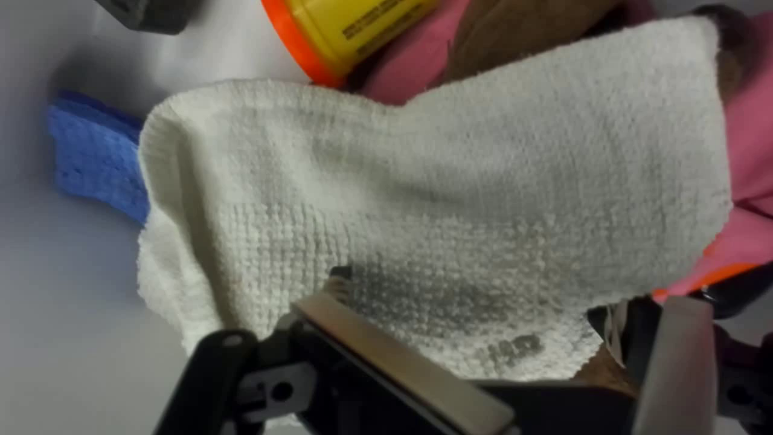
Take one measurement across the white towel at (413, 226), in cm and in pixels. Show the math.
Actual size: about 21.0 cm
Edges: (139, 265), (728, 183)
Size in the image = sqrt((728 - 139)^2 + (265 - 183)^2) = 595 px
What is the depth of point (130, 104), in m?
0.231
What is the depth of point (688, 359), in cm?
9.5
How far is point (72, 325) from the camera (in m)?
0.212
